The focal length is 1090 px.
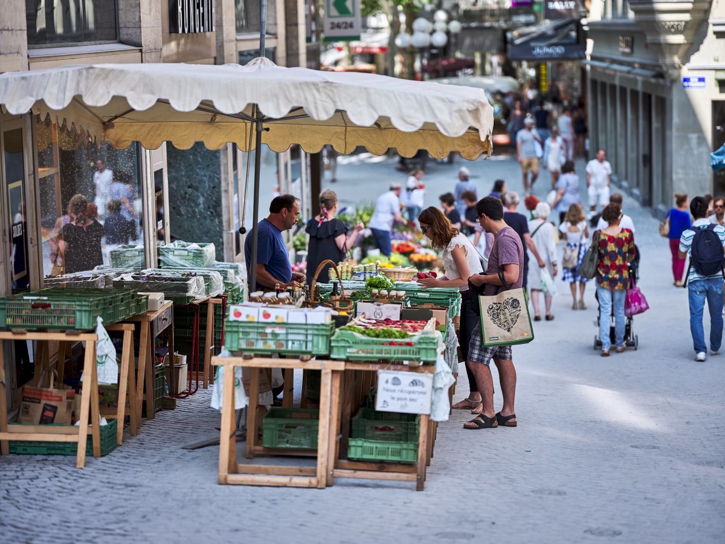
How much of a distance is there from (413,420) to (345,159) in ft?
103

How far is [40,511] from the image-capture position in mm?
6582

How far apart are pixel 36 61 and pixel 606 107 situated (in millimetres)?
25117

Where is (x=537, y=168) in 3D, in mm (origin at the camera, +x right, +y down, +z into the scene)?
(4368, -2588, 27328)

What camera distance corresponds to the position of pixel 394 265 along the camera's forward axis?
49.0 ft

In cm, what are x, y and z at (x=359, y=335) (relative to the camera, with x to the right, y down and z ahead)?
(-2, 40, 697)

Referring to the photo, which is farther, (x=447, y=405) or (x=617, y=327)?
(x=617, y=327)

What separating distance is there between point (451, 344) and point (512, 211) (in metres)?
5.44

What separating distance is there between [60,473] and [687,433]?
497cm

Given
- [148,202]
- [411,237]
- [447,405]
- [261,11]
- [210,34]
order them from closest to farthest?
1. [447,405]
2. [261,11]
3. [148,202]
4. [210,34]
5. [411,237]

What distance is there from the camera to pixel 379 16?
63656mm

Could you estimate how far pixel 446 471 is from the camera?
7527mm

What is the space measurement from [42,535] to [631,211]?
20840mm

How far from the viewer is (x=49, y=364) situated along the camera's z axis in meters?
8.15

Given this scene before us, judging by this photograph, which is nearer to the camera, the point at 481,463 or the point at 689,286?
the point at 481,463

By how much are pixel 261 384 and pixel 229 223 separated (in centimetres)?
695

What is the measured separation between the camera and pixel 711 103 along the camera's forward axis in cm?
2166

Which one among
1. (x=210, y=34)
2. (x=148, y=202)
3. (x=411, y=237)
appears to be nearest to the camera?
(x=148, y=202)

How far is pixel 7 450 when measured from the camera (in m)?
7.65

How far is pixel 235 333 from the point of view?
22.9 ft

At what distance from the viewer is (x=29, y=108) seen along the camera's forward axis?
22.2 feet

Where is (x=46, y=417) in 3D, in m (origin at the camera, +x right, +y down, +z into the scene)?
(-2.23, 1.03, 7.73)

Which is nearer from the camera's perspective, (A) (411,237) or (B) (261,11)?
(B) (261,11)
